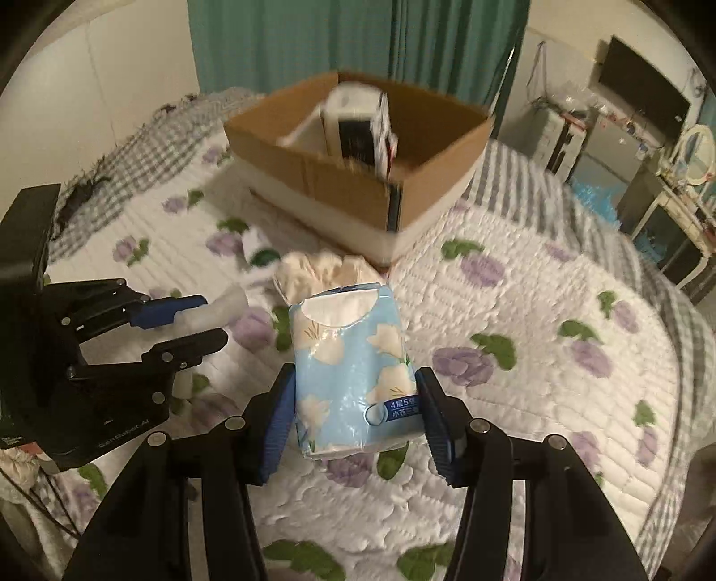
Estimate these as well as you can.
the depth move for the cloud-print pack to reach the brown cardboard box seen at (443, 134), relative to the camera, is farther
Toward the brown cardboard box seen at (443, 134), the cloud-print pack must move in the image in this vertical direction: up.
